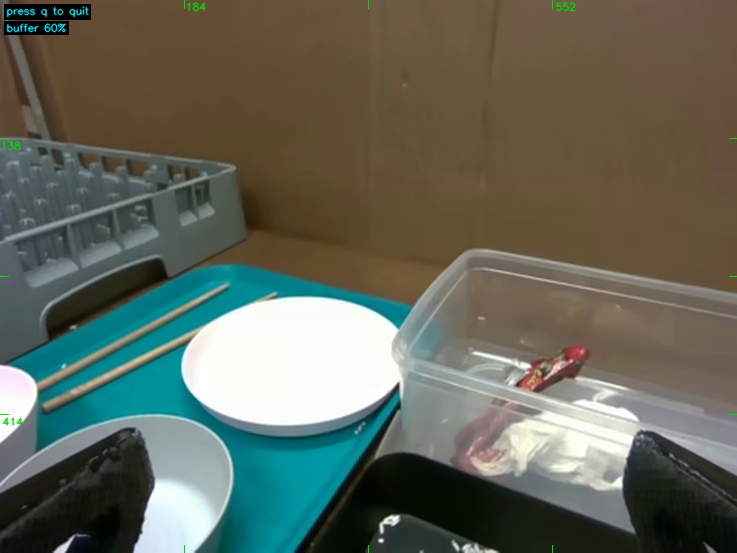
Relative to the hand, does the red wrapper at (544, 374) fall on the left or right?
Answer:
Right.
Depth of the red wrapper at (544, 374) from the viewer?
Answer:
Around 35.3 centimetres.
